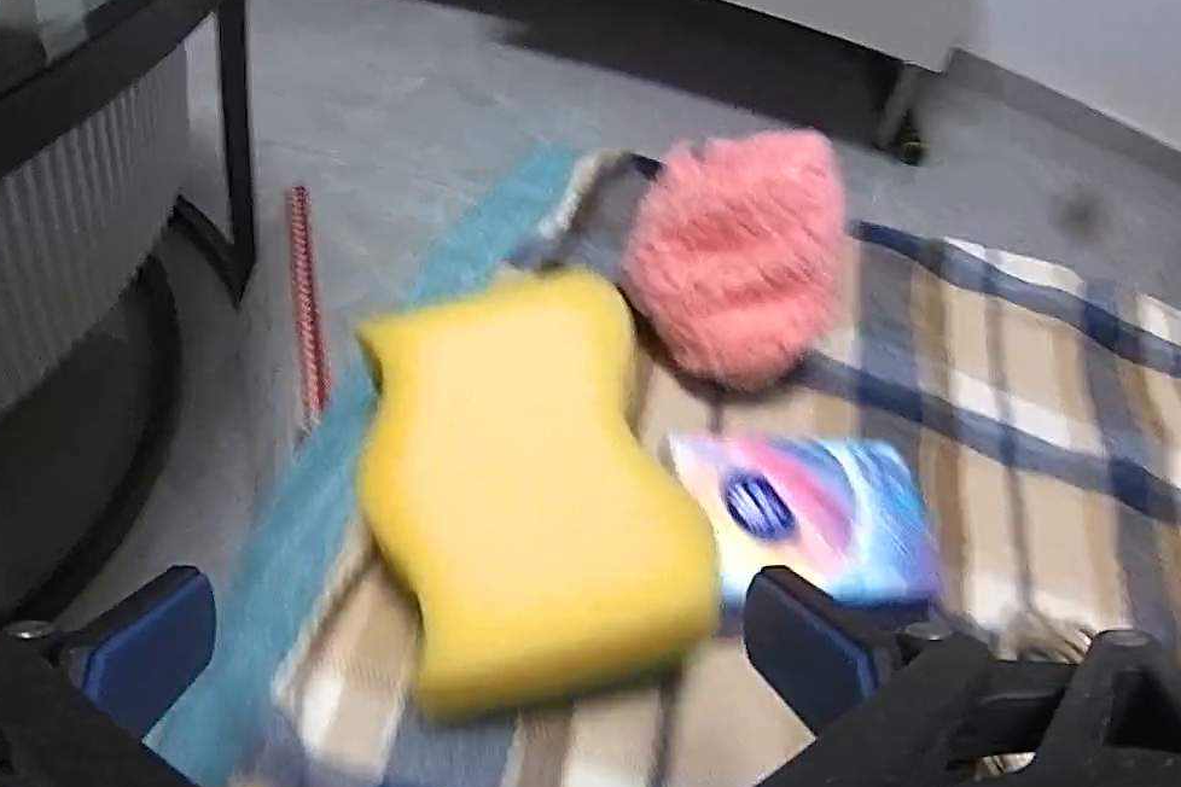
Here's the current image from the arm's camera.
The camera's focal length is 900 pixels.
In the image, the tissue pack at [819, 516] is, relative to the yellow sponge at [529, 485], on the right.
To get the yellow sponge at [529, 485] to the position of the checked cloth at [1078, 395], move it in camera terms 24 cm right, 2 cm up and 12 cm forward.
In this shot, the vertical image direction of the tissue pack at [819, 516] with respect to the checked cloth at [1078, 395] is down.
